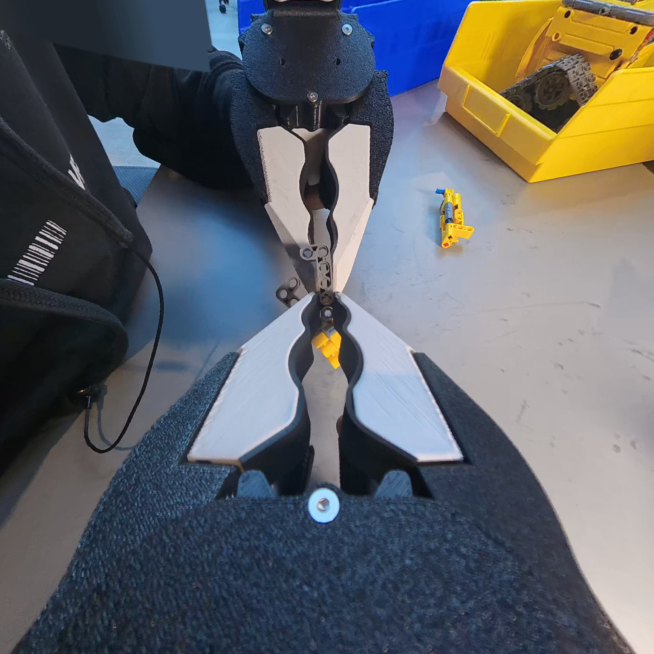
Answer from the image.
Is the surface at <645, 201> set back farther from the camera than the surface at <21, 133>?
Yes
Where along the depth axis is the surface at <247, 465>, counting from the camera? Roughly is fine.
About 6 cm
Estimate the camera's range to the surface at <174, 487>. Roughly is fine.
About 6 cm
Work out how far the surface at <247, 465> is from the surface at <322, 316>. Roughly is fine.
About 9 cm
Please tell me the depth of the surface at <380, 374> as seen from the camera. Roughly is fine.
About 9 cm
